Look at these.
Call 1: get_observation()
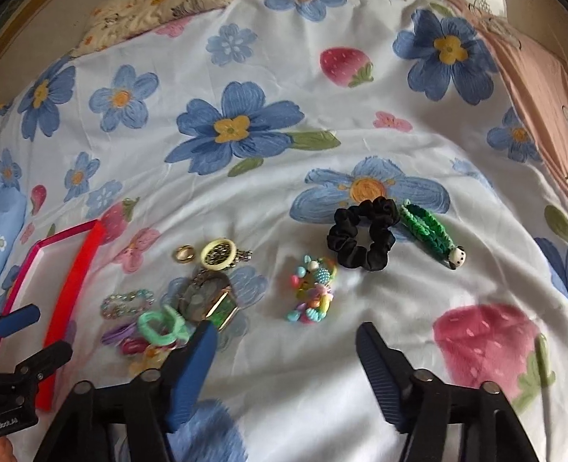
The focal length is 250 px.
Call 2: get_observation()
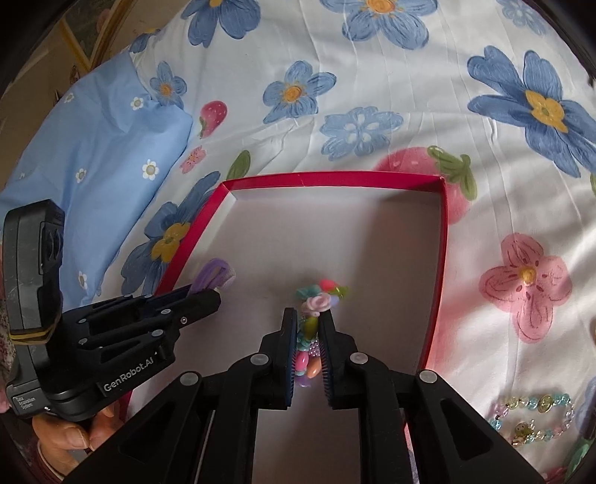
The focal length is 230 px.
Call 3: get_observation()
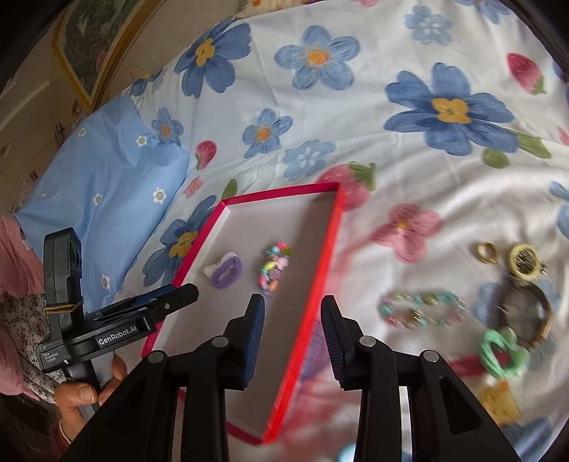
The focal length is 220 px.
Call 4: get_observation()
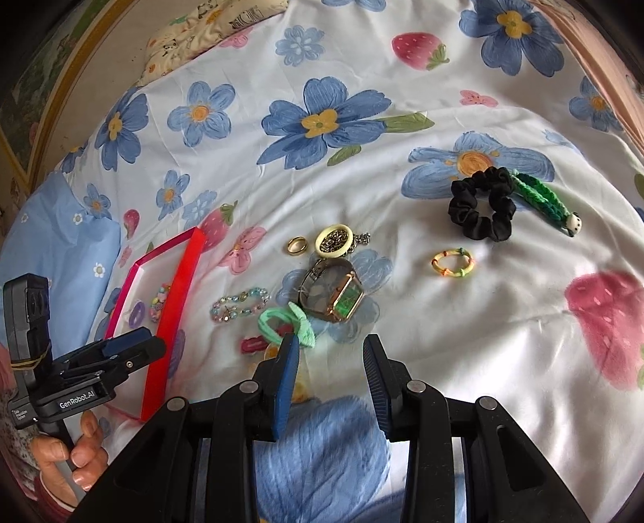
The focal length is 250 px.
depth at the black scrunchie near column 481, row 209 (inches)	6.9
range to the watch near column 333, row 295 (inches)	7.4
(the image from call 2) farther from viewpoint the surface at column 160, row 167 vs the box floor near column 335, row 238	surface at column 160, row 167
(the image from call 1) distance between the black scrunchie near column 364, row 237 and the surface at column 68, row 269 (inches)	16.4
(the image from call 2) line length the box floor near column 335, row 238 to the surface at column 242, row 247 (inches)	3.4
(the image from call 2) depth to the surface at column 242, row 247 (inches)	8.0
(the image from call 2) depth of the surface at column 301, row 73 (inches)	12.1
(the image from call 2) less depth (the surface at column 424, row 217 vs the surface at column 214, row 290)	surface at column 424, row 217
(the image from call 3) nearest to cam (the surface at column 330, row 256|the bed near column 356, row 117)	surface at column 330, row 256
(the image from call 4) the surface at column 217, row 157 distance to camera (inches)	19.6
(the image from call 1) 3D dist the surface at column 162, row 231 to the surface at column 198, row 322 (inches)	6.2
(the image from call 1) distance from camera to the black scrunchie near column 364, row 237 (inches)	8.9
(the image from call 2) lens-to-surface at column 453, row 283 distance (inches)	5.0
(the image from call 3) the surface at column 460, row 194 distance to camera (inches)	7.6
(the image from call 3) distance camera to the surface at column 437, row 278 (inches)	6.6
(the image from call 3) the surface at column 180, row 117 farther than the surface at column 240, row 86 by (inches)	4.9
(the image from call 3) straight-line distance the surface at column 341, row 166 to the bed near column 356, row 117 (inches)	5.9
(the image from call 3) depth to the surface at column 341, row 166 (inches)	13.2
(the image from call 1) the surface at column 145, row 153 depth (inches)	19.6
